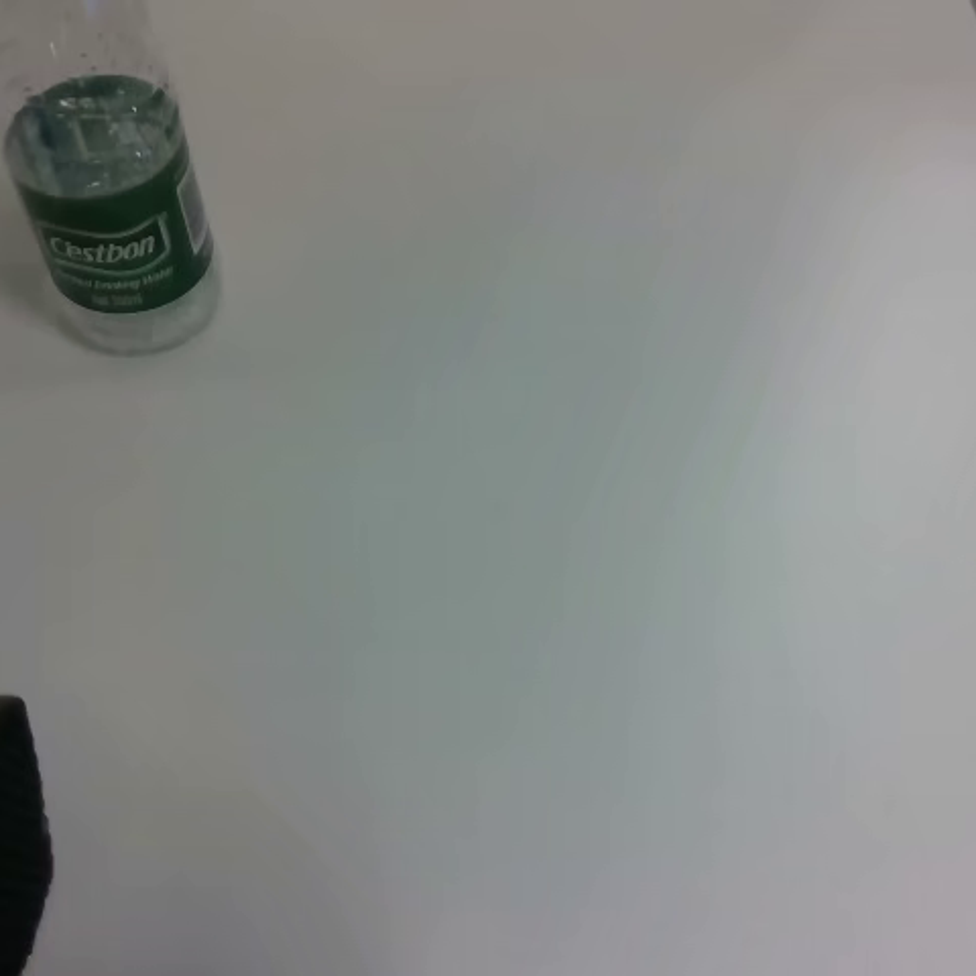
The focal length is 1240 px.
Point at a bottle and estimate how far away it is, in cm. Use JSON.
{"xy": [106, 204], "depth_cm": 38.1}
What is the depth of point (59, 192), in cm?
37.8
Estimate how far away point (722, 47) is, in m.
0.59
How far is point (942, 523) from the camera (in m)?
0.43
